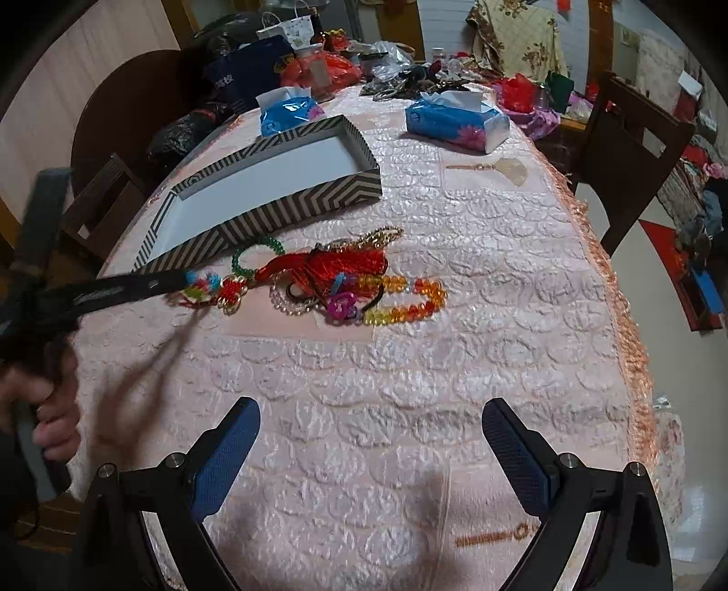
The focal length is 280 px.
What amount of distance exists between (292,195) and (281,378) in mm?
176

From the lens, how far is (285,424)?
7.09 inches

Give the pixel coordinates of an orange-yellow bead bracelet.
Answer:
(410, 300)

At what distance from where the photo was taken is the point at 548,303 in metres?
0.19

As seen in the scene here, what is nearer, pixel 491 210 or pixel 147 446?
pixel 147 446

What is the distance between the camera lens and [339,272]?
224 millimetres

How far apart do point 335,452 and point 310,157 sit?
15.51 inches

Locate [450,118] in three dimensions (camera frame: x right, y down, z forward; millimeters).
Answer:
(116, -281, 297)

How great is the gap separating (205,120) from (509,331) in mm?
1228

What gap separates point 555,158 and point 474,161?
1710 millimetres

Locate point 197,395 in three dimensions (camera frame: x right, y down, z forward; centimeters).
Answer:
(-14.5, 6.2, 20.3)

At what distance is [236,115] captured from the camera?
2.236 feet

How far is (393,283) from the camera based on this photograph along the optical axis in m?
0.22

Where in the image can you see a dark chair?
(637, 150)

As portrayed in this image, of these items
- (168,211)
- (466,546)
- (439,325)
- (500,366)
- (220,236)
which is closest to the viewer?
(466,546)

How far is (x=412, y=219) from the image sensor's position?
0.849 feet

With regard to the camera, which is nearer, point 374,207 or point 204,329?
point 204,329

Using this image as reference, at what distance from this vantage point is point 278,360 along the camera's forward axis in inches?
8.12

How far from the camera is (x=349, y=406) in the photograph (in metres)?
0.18

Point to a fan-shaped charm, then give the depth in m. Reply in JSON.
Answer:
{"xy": [510, 171], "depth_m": 0.278}
